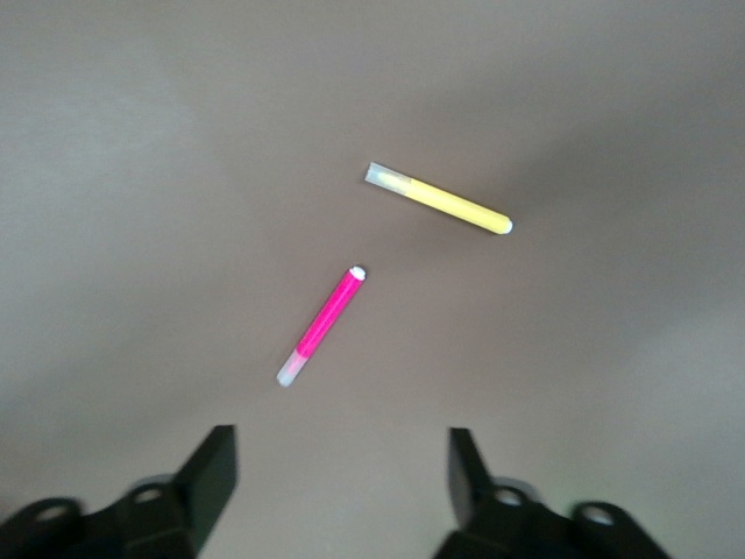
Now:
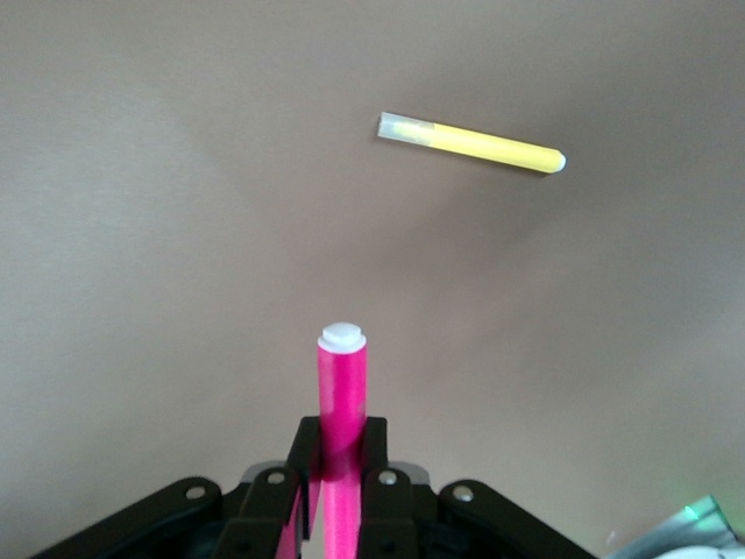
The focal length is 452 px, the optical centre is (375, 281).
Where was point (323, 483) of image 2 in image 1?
moved
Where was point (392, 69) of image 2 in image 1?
[386, 129]
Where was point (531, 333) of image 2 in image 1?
[463, 356]
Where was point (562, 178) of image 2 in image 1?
[507, 238]
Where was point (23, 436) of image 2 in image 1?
[27, 367]
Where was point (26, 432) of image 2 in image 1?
[29, 364]
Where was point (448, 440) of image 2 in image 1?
[381, 431]
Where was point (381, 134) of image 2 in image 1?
[367, 179]
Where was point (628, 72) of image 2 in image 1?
[574, 166]
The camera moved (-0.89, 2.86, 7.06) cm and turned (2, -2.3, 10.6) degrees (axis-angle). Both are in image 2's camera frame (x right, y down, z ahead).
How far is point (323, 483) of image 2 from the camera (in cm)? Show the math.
Same point in image 1: it moved, so can't triangulate
Depth ≈ 15.1 cm
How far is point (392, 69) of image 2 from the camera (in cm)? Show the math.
Same point in image 1: (386, 129)
Lens distortion: small
With the camera's turn undone = (386, 129) rotated by (-2, 2.3, -10.6) degrees = (377, 145)
Parallax in y = 145 − 69 = 76 px
Pixels from centre = 145 − 281 = -136 px
Depth = (focal length × move down − pixels from centre × move ahead) / parallax = (452 × 2.86 − (-136) × 7.06) / 76 = (1292.72 − (-960.16)) / 76 = 2252.88 / 76 = 29.6 cm
